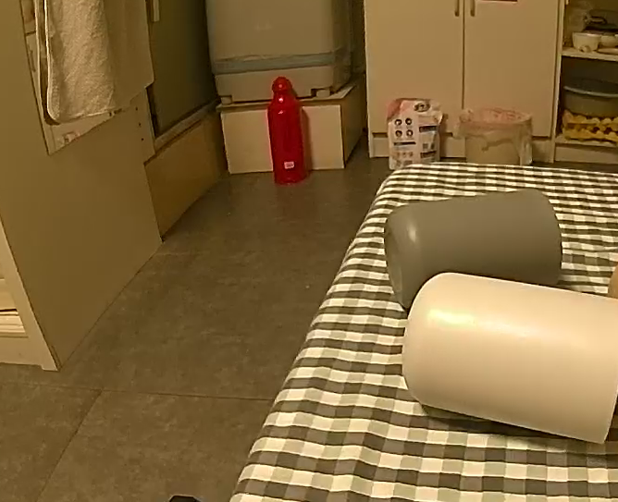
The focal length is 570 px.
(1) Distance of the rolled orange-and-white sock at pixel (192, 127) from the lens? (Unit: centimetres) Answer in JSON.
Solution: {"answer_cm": null}
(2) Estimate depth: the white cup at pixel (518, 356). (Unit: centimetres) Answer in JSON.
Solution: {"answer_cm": 22.9}
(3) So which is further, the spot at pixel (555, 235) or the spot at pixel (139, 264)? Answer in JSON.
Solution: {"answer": "spot at pixel (139, 264)"}
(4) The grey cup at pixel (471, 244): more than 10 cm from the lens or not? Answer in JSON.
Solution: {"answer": true}
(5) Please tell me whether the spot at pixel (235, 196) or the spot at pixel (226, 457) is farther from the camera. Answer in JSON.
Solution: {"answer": "spot at pixel (235, 196)"}
